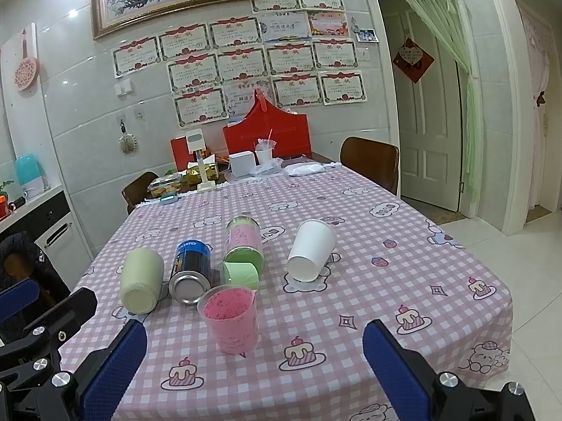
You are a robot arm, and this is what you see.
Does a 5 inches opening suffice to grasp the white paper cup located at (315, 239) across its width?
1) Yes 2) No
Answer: 1)
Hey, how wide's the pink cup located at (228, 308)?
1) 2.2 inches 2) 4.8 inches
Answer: 1)
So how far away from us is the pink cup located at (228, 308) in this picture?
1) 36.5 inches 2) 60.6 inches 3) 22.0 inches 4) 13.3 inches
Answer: 4)
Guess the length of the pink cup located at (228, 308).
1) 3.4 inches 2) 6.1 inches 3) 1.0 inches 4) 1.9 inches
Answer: 1)
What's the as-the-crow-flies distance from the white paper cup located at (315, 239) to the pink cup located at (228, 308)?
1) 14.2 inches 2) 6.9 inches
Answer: 2)
